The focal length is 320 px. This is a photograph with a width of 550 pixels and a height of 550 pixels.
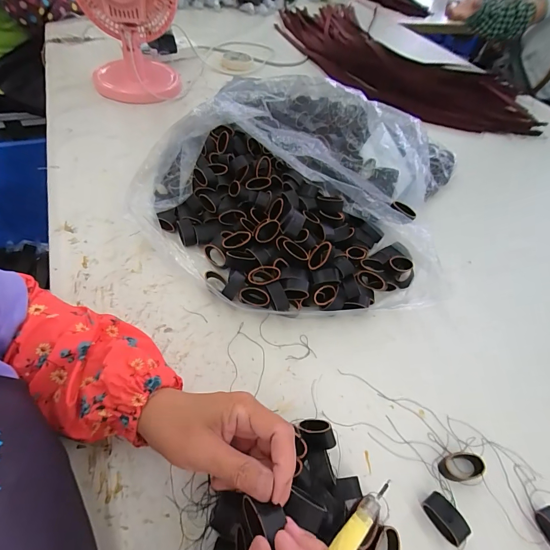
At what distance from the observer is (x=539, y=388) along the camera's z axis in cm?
37.9

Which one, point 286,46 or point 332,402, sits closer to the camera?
point 332,402

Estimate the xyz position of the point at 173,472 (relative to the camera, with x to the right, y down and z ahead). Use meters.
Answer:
(-0.095, 0.187, 0.301)

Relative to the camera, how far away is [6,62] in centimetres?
94.8

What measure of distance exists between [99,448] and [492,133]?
94.4 cm

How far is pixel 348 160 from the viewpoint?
0.522 meters

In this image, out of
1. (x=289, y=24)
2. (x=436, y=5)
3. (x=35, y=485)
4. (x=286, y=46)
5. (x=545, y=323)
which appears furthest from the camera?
(x=436, y=5)

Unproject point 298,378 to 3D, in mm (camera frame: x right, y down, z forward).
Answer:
(27, 120, 371)

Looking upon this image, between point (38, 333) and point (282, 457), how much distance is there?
0.241 metres

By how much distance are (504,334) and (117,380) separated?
1.515 feet

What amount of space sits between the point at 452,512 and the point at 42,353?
1.279 feet

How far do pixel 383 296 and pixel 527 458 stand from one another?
0.751 feet

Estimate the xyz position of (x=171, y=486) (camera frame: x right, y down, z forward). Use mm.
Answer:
(-95, 196, 294)

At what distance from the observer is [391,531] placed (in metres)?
0.274

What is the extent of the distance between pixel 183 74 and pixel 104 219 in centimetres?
55.2

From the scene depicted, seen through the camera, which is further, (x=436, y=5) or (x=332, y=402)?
(x=436, y=5)

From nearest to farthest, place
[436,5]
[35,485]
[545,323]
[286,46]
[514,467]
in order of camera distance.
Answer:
[35,485], [514,467], [545,323], [286,46], [436,5]

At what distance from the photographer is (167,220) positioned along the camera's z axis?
0.479 metres

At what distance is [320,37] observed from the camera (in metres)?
0.997

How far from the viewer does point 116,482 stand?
0.954 feet

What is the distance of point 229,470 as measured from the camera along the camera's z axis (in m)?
0.226

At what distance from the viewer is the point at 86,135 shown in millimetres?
610

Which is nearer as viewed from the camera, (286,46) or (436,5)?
(286,46)
